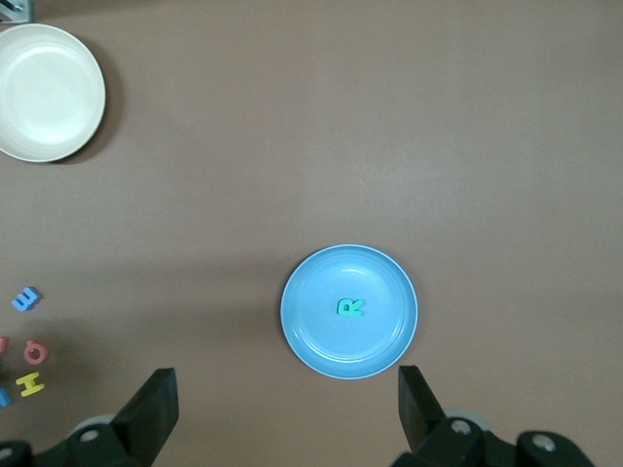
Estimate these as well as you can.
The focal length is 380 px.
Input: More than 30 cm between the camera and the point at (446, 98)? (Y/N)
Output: Y.
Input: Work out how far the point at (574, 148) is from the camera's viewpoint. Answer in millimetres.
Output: 547
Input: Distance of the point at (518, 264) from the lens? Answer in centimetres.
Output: 55.6
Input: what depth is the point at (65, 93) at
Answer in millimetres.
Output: 563
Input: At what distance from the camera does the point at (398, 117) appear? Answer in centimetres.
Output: 55.4
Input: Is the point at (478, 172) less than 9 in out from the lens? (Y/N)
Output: N.
